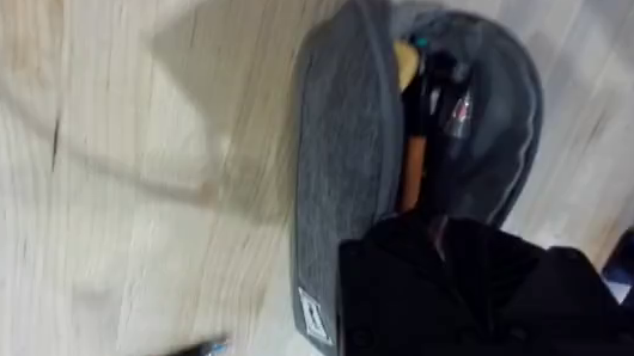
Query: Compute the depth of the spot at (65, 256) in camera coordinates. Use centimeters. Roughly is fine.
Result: 27 cm
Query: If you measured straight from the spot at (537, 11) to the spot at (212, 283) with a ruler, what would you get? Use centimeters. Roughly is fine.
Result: 27 cm
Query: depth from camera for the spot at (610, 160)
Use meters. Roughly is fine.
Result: 0.32 m
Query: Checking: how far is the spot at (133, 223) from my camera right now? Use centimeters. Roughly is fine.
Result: 27 cm
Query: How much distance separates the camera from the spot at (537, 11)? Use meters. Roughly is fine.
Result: 0.27 m
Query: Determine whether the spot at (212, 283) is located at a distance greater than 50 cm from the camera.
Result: No
